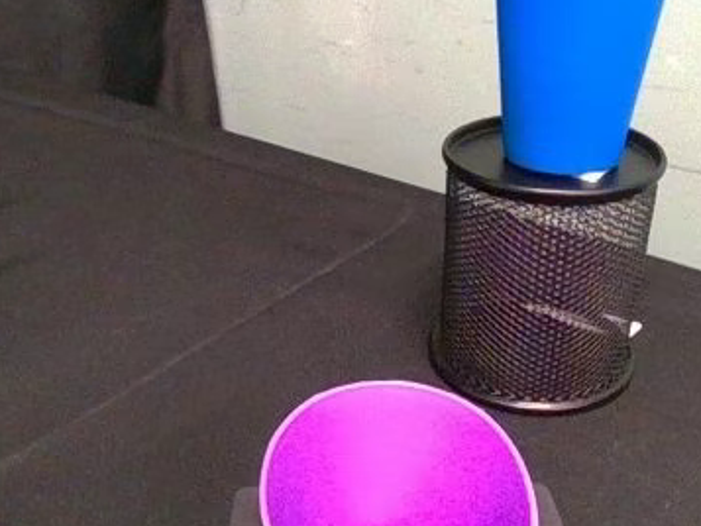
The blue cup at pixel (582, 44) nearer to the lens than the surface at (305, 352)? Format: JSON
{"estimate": true}

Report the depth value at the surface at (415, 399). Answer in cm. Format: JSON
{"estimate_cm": 16.1}

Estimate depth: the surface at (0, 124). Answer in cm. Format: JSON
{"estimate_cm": 65.6}

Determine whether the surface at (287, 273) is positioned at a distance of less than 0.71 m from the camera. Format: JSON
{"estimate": true}

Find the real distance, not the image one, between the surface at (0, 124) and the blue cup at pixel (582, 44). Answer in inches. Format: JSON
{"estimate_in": 21.7}

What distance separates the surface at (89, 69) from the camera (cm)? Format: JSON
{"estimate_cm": 92.0}

